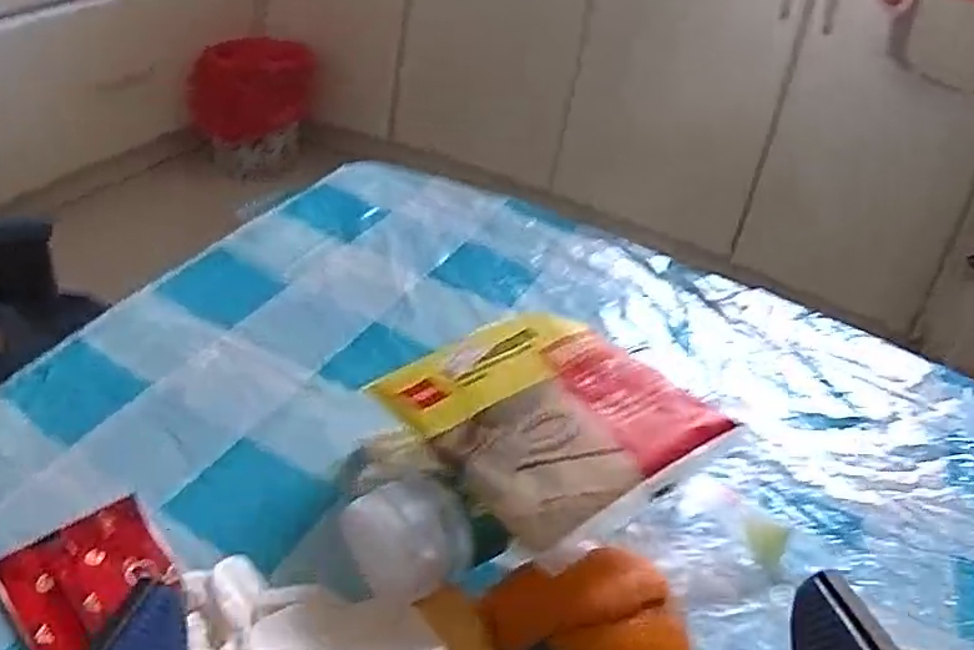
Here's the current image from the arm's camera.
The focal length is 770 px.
The real width of the plastic bottle at x=409, y=538 is roughly 0.043 metres.
In camera coordinates, the red wrapper at x=62, y=588 has a depth of 0.240 metres.
